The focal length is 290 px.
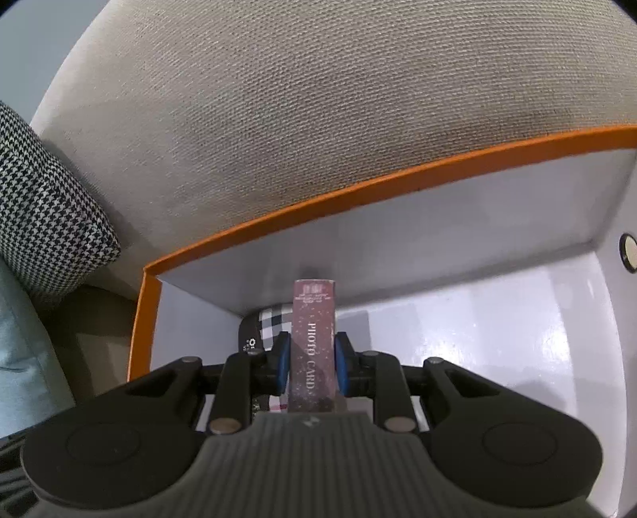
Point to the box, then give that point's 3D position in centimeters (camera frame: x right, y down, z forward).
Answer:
(358, 187), at (1.5, -3.1, 11.8)

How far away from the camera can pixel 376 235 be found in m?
0.148

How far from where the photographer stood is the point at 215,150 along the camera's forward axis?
18.0cm

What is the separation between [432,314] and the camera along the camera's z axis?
19.8 centimetres

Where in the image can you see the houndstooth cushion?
(47, 206)

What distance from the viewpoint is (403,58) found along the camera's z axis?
123mm

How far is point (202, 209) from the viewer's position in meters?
0.222

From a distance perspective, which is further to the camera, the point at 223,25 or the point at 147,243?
the point at 147,243

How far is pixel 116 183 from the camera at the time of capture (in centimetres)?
20.8

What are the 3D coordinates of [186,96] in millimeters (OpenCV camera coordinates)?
(-86, -106, 151)

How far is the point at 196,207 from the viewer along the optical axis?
0.221 meters

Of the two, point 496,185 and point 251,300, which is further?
point 251,300

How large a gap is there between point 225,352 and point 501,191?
0.228m

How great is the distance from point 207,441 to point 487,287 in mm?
194

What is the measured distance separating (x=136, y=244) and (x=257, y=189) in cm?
16.6

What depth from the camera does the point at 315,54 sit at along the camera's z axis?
0.128 metres

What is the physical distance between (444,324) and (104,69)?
1.023ft

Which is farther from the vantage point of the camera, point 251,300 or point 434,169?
point 251,300

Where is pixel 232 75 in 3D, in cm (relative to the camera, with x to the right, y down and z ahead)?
(-5.2, -10.8, 14.0)
